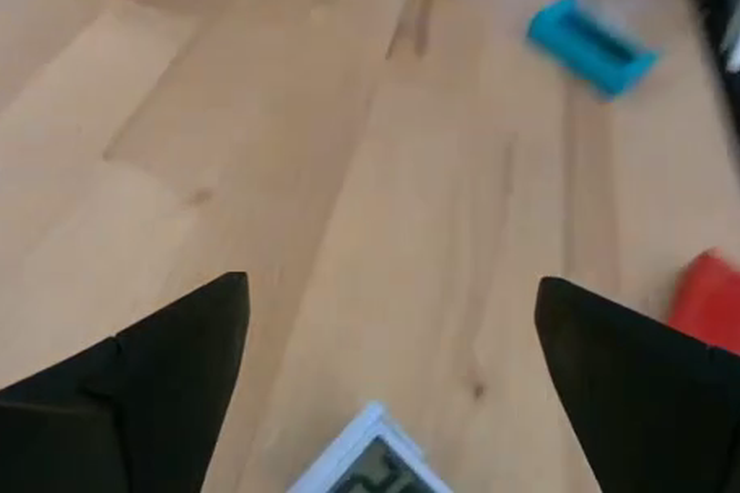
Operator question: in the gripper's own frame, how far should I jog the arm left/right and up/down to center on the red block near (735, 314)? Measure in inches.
right by 5.2 inches and down by 1.8 inches
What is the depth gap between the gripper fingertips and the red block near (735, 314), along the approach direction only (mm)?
67 millimeters
